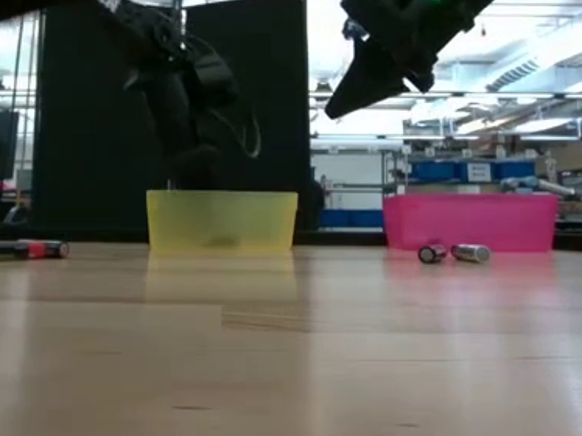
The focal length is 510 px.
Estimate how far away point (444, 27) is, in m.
0.427
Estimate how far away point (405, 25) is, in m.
0.369
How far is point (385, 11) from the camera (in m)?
0.376
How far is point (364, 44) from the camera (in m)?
0.438
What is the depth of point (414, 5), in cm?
43.0
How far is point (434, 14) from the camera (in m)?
0.423
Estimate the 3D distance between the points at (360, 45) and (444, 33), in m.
0.070
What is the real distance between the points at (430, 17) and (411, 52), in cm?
5.4
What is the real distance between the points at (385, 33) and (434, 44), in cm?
8.6
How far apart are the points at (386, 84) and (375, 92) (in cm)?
1.2
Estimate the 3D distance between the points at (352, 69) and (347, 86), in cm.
1.6
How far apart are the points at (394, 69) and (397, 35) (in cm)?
6.6
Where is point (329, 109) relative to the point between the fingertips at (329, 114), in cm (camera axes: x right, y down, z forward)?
-0.1, -0.4, -0.6
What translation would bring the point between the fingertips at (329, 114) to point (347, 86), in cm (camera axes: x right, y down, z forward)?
1.3, -2.4, -2.1
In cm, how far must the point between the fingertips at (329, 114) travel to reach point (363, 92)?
4.2
